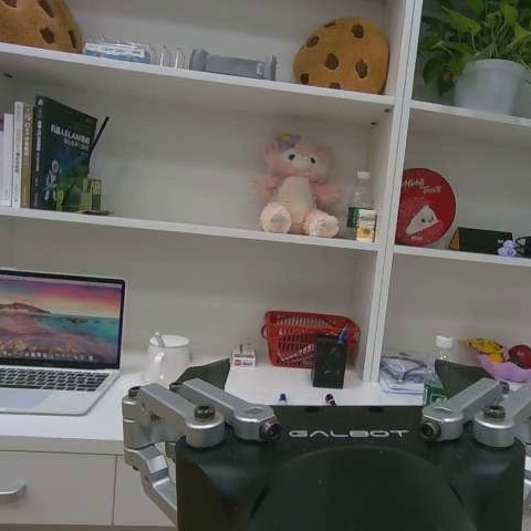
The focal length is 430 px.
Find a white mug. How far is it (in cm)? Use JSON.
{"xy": [168, 351], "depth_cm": 90.3}
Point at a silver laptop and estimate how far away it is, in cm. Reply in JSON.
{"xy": [48, 329], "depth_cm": 93.3}
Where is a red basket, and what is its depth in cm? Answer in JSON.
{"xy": [291, 332], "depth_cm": 111.2}
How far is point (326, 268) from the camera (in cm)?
129.2
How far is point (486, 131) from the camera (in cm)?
115.2
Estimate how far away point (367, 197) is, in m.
1.140
